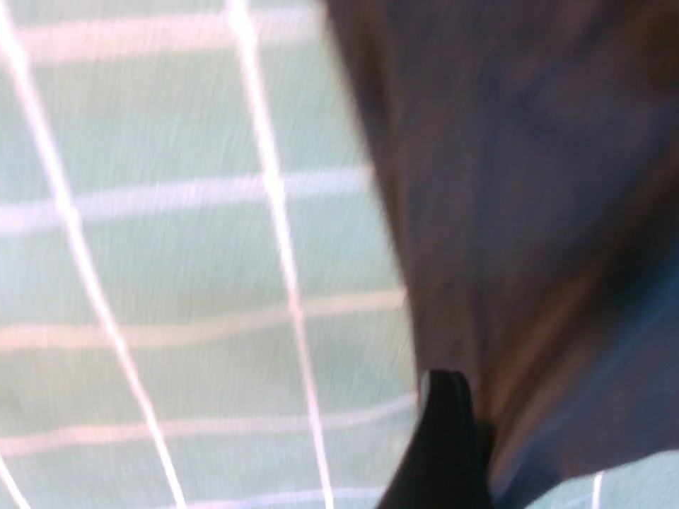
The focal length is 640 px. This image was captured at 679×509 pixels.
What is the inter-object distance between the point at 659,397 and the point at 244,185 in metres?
0.14

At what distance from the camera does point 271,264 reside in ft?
0.54

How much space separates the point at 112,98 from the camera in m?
0.14

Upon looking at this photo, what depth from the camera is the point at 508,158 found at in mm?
148

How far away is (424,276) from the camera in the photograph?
6.49 inches

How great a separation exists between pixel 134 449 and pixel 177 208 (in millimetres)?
83

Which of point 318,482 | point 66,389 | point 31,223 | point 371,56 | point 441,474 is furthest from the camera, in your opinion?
point 318,482

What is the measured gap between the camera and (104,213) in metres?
0.15

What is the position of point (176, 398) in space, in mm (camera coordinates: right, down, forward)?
(-46, 41, 185)

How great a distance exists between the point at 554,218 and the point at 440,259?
0.099 ft

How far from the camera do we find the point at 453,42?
0.433ft

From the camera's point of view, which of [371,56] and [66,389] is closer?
[371,56]

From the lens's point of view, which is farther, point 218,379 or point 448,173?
point 218,379

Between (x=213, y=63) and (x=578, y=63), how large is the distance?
0.256ft

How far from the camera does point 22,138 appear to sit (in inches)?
5.70

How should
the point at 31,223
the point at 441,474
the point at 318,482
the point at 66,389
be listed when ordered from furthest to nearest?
the point at 318,482 → the point at 66,389 → the point at 31,223 → the point at 441,474

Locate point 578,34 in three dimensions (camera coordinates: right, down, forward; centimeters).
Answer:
(5.0, -4.6, 13.3)

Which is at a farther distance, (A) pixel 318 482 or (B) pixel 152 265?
(A) pixel 318 482

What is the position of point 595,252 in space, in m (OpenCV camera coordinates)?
(0.066, -0.001, 0.162)

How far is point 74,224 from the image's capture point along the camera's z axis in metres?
0.16

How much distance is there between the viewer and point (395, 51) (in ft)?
0.43

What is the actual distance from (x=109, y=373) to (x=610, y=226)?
0.456ft

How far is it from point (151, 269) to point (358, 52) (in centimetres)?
7.5
